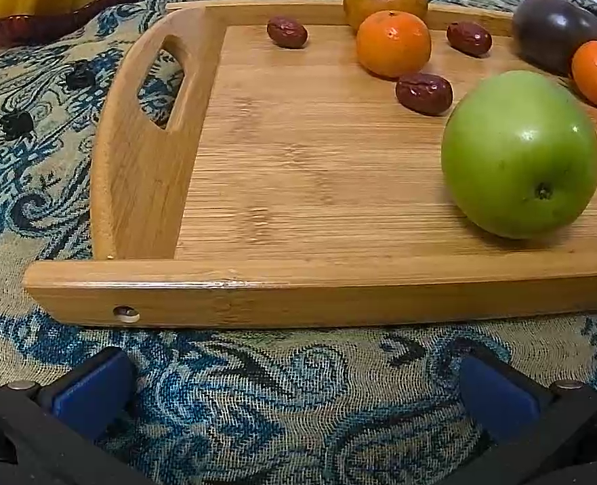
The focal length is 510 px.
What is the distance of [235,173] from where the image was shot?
0.206 metres

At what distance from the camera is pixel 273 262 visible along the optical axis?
14.6 centimetres

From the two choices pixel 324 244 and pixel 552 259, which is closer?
pixel 552 259

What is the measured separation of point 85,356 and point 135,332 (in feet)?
0.062

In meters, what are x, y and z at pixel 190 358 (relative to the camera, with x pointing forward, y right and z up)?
(0.152, -0.034, -0.036)

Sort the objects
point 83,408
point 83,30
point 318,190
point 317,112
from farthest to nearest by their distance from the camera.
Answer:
1. point 83,30
2. point 317,112
3. point 318,190
4. point 83,408

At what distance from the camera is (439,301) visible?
5.92 inches

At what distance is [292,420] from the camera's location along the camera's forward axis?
0.140m

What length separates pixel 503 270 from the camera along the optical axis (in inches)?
5.73

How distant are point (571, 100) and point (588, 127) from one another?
0.43 inches

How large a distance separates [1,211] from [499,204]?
0.675 ft

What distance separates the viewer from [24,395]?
0.086m

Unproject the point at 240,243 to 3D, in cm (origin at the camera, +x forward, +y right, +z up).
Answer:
(17.8, -2.0, 0.0)

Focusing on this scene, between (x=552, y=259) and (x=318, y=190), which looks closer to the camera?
(x=552, y=259)

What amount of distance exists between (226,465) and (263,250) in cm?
7.5

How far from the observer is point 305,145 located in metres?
0.221

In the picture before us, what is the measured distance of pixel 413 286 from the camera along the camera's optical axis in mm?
144
